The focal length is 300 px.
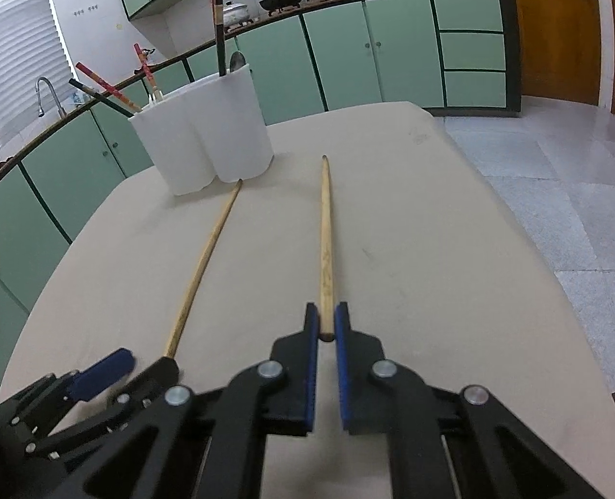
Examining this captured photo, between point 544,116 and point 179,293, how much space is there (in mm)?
2050

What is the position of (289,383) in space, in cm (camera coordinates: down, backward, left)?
(3.8, -7.8, 0.5)

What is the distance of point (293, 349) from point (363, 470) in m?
0.072

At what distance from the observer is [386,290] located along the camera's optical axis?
17.1 cm

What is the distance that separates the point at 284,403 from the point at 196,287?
16.7 centimetres

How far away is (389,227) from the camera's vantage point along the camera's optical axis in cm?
20.9

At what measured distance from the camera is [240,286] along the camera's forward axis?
0.208 m

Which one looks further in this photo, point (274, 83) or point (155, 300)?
point (274, 83)

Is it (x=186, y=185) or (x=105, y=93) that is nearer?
(x=186, y=185)

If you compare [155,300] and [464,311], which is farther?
[155,300]

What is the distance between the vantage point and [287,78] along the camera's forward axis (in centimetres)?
163.9

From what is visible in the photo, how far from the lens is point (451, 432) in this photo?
61mm

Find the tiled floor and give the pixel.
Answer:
(590, 195)

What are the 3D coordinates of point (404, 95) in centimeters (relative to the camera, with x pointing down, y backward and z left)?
(-89.3, -148.3, -54.8)

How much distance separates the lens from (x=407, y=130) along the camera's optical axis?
31.7 centimetres

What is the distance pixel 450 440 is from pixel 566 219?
43.20 inches

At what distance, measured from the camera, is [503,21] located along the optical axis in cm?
92.5

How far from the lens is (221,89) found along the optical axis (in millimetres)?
254
